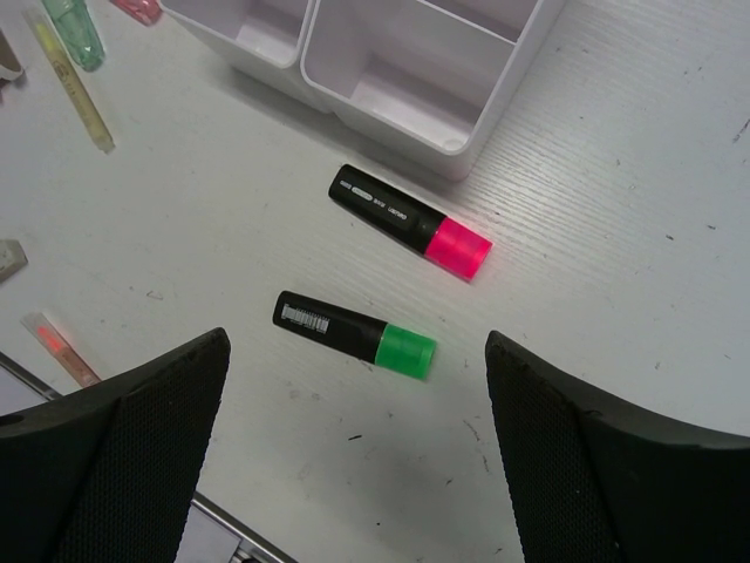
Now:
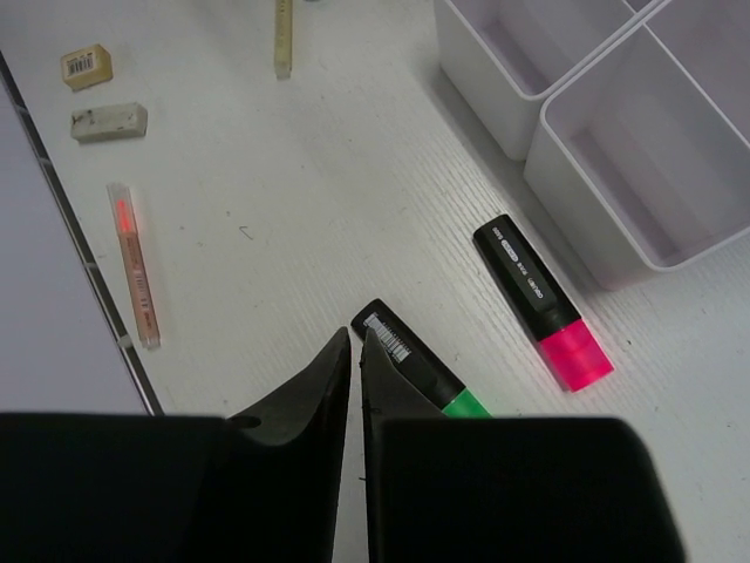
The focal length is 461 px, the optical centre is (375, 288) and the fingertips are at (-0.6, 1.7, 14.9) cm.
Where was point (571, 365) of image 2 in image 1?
[457, 258]
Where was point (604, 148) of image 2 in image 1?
[394, 63]
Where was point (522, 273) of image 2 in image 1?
[381, 207]
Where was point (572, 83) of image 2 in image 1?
[311, 36]
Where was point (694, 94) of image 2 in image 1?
out of view
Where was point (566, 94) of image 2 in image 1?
[315, 46]
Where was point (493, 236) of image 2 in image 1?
[344, 188]
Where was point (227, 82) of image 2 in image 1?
[67, 179]
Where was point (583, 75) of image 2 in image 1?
[315, 25]
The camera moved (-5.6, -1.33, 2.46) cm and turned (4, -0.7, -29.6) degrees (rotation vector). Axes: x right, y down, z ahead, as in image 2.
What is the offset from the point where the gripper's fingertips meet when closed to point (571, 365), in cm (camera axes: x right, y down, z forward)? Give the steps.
Match in image 1: (457, 258)
Lens distortion: small
Corrected for the turn = (457, 258) rotated by (-4, 0.7, 29.6) degrees = (459, 335)
Parallax in x = 459 − 571 = -112 px
Pixels from centre = 459 − 375 = 84 px
Depth = (focal length × move right − pixels from centre × move ahead) ÷ parallax = (461 × (-5.6) − 84 × 2.46) ÷ (-112) = (-2581.6 − 206.64) ÷ (-112) = -2788.24 ÷ (-112) = 24.9 cm
Right of the camera = (x − centre x) × depth ÷ focal length = (571 − 375) × 24.9 ÷ 461 = 10.6 cm
Down from the camera = (y − centre y) × depth ÷ focal length = (365 − 288) × 24.9 ÷ 461 = 4.2 cm
Offset = (right, down, depth) − fingertips = (10.6, 4.2, 24.9) − (-0.6, 1.7, 14.9) = (11.2, 2.5, 10.0) cm
Between the fingers? no
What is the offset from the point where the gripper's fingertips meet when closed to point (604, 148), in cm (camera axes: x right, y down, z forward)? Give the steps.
Match in image 1: (394, 63)
Lens distortion: small
Corrected for the turn = (394, 63) rotated by (-4, 0.7, 29.6) degrees = (497, 139)
Parallax in x = 497 − 604 = -107 px
Pixels from centre = 497 − 375 = 122 px
Depth = (focal length × move right − pixels from centre × move ahead) ÷ parallax = (461 × (-5.6) − 122 × 2.46) ÷ (-107) = (-2581.6 − 300.12) ÷ (-107) = -2881.72 ÷ (-107) = 26.9 cm
Right of the camera ≈ 13.5 cm
Down from the camera ≈ -8.3 cm
Offset = (right, down, depth) − fingertips = (13.5, -8.3, 26.9) − (-0.6, 1.7, 14.9) = (14.1, -10.0, 12.0) cm
Between the fingers? no
